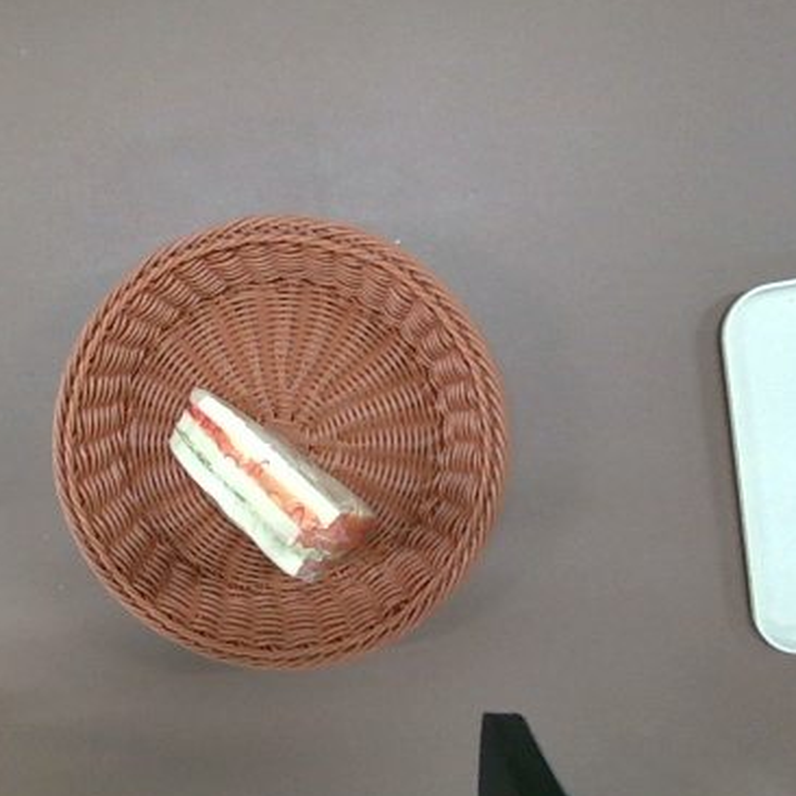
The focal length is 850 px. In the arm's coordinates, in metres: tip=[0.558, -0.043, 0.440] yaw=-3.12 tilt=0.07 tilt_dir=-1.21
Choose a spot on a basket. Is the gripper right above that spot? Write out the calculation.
Basket: at (307, 322)
Where the gripper would land: (291, 490)
Error right in the image ≈ 0.009 m
Error up in the image ≈ 0.102 m
Image right, in the arm's axes = (cos(yaw), sin(yaw)) = (cos(-3.12), sin(-3.12)) = (-1.000, -0.022)
Image up, in the arm's axes = (-sin(yaw), cos(yaw)) = (0.022, -1.000)
Move = error right · image right + error up · image up = 0.009 · (-1.000, -0.022) + 0.102 · (0.022, -1.000) = (-0.007, -0.102) m
Goal = tip + move = (0.558, -0.043) + (-0.007, -0.102) = (0.551, -0.145) m
Distance to move = √((-0.007)² + (-0.102)²) = 0.102 m
Lined up (within 0.02 m)? 0.102 ≥ 0.02, so no
